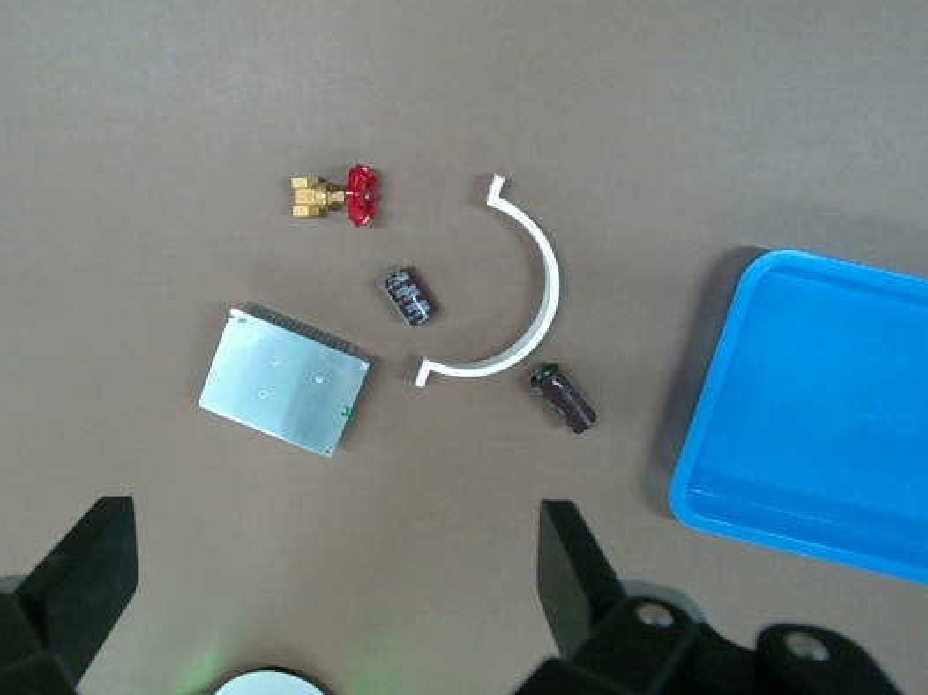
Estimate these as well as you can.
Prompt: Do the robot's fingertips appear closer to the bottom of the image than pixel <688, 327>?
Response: Yes.

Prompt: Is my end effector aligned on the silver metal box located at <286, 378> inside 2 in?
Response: No.

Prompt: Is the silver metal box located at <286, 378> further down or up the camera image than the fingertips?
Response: Up.

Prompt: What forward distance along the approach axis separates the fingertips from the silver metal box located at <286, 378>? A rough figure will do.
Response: 17 in.

